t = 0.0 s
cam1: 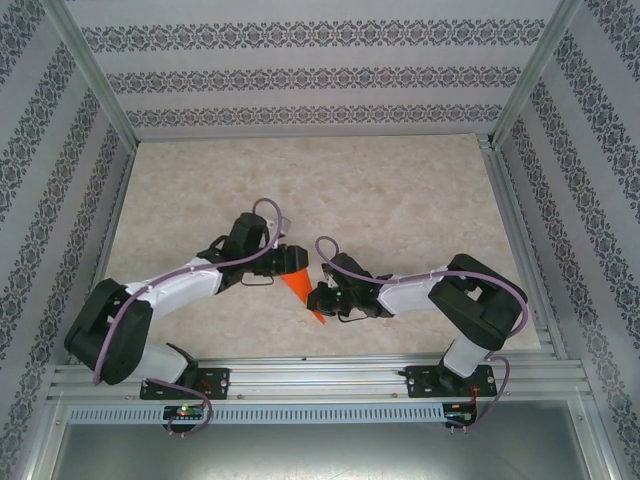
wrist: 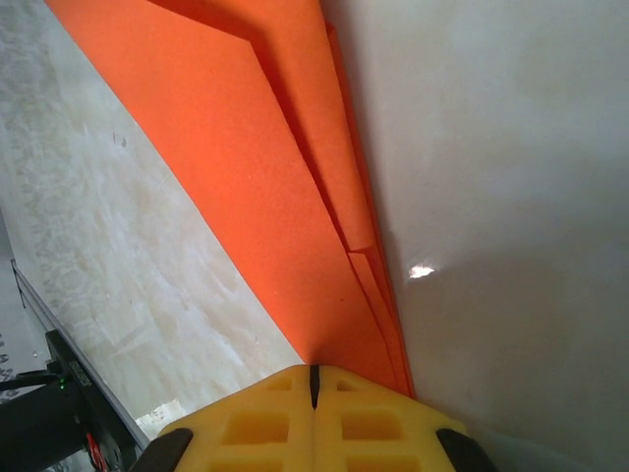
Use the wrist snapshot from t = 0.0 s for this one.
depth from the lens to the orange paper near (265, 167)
3.1 inches
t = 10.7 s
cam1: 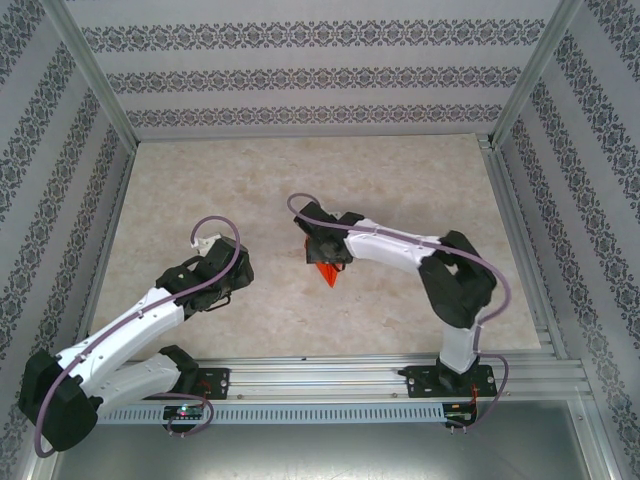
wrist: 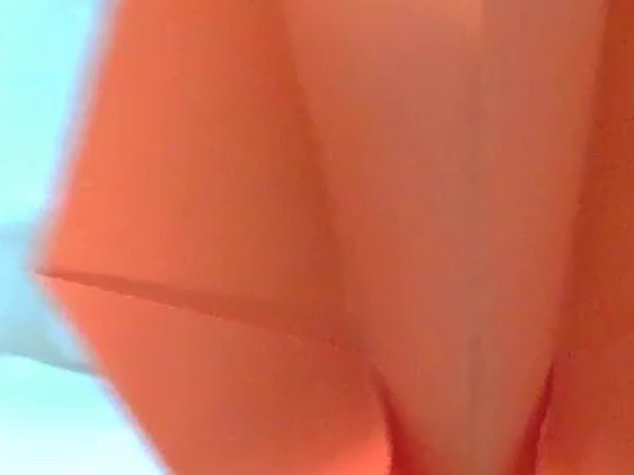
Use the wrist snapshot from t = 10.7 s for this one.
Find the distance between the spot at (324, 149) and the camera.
4.6 inches
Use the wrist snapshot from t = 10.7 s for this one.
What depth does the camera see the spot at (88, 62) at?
6.0 inches
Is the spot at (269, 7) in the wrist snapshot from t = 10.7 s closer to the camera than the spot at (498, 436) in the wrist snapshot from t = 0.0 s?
no
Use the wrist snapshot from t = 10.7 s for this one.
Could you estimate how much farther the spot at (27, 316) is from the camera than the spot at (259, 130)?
1.3 inches
